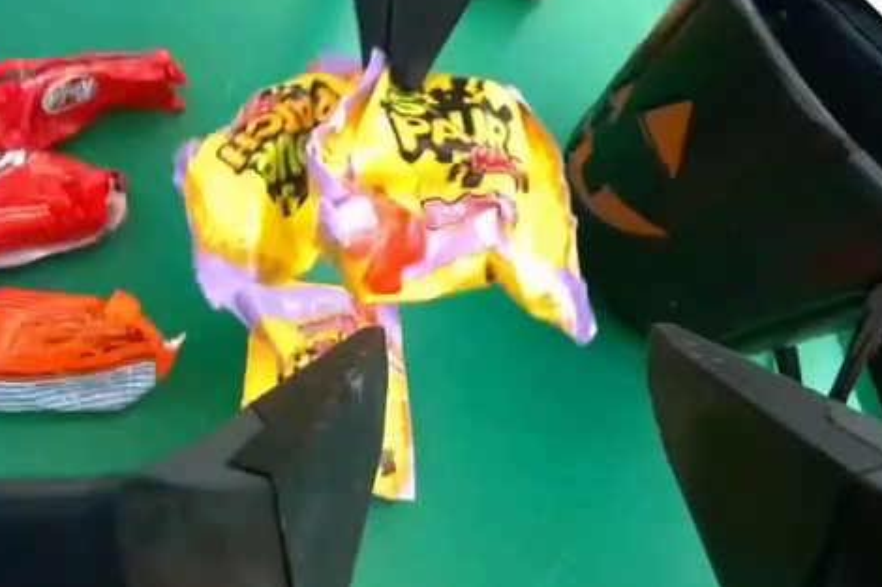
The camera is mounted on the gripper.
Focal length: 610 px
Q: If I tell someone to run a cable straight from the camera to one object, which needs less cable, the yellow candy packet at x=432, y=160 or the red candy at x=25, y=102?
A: The yellow candy packet
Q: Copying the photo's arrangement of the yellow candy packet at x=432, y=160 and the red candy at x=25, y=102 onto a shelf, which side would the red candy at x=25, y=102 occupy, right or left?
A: Left
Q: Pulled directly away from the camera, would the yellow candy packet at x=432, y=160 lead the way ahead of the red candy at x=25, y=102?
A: No
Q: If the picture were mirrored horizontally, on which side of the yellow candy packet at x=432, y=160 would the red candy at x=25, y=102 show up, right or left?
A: Right
